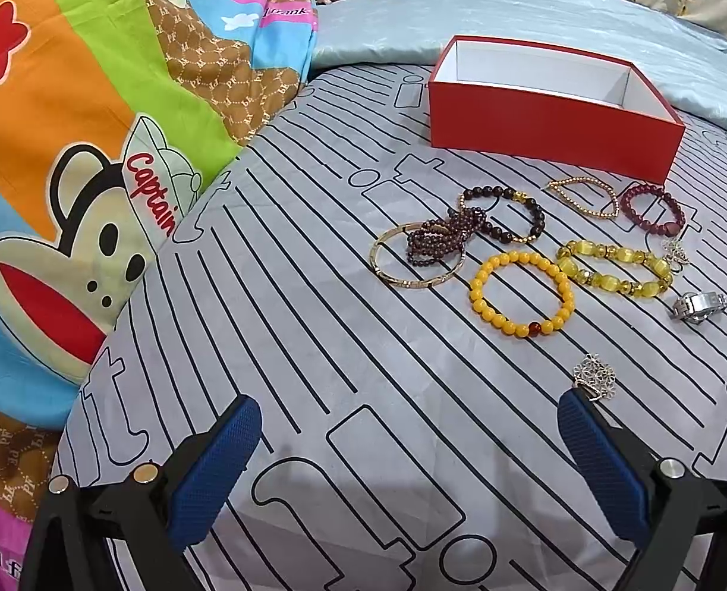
- relative depth the light blue blanket at pixel (584, 26) wrt the empty red box at pixel (548, 126): 23.0 cm
- the silver flower pendant at pixel (596, 376) depth estimate: 16.7 cm
- the striped grey bedsheet at pixel (346, 376) depth value: 19.6 cm
- closer to viewer point (597, 46) vs point (551, 336): point (551, 336)
- distance from camera to the silver watch at pixel (699, 307): 15.9 cm
- measured depth of point (286, 103): 45.1 cm
